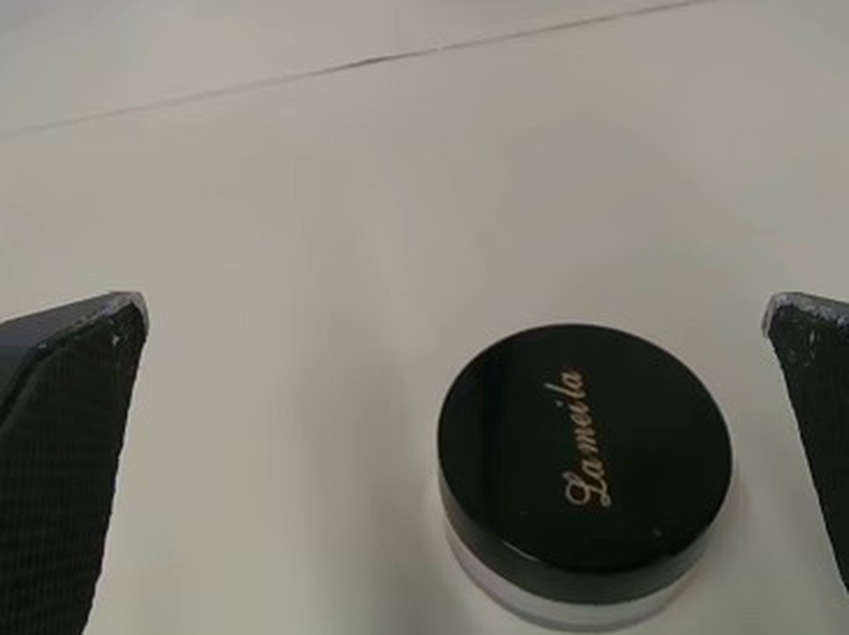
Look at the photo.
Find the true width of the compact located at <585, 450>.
5.1 cm

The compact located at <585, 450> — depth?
16.2 cm

